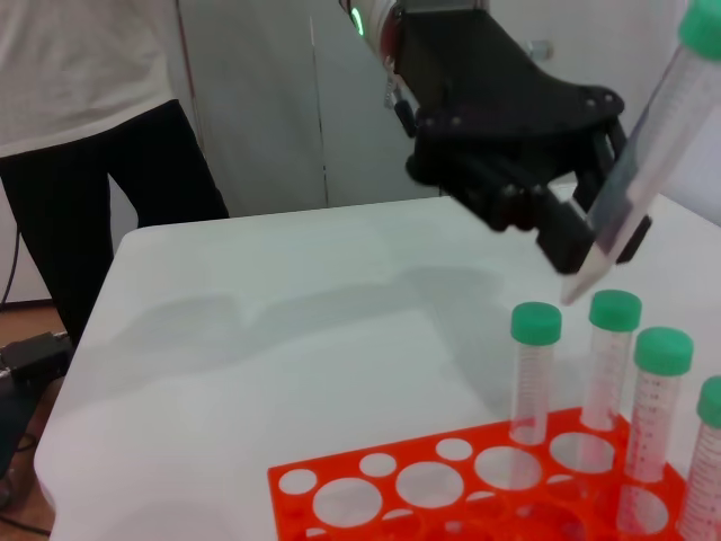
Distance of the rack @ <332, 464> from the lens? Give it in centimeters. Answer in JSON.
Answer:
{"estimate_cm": 31.7}
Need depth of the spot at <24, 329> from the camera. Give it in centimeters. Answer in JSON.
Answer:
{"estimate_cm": 229.0}
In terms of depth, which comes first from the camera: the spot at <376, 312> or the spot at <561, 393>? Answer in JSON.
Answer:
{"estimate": "spot at <561, 393>"}
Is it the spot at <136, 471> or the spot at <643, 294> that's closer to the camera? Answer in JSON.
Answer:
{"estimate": "spot at <136, 471>"}
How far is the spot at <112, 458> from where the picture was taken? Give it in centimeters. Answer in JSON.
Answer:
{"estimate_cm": 41.6}
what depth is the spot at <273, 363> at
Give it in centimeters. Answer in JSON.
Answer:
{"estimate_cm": 50.5}
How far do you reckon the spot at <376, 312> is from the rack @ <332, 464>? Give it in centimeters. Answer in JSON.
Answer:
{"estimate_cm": 26.3}
